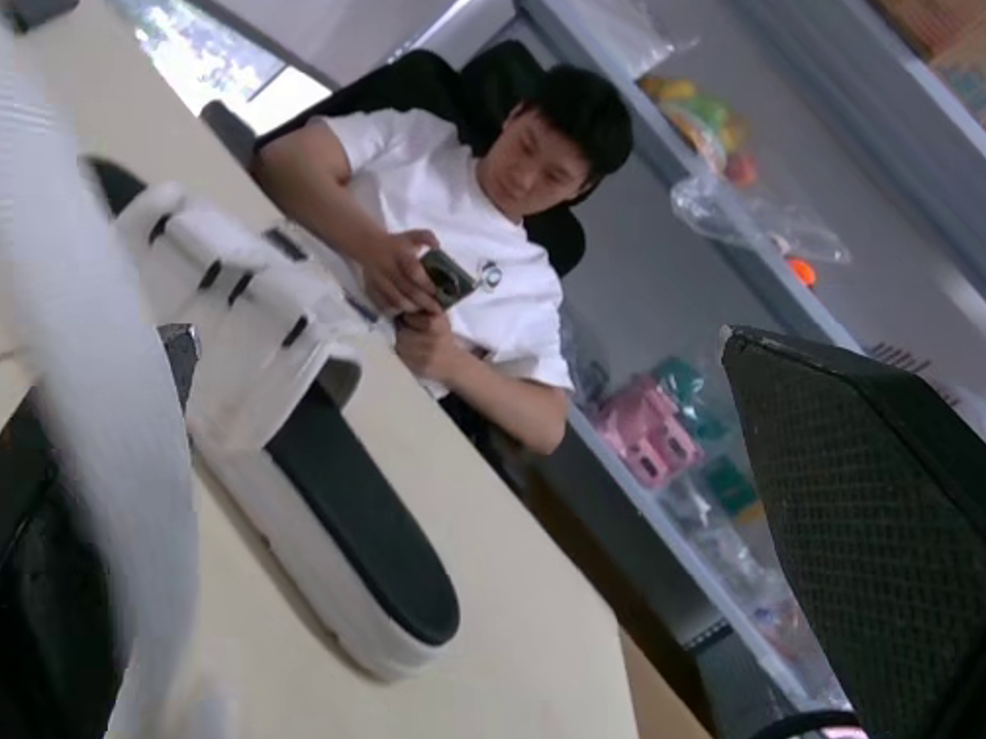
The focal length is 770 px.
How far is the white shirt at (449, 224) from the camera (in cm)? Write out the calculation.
Real span ≈ 54.1 cm
Opposite edges: (369, 114), (569, 388)
Span in the image = √((569 - 369)² + (388 - 114)²) = 339 px
Depth = focal length × real span / span in the image = 770 × 54.1 / 339 = 122.9 cm
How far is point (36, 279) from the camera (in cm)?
7.6
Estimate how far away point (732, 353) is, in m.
0.102
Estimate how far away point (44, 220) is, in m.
0.080
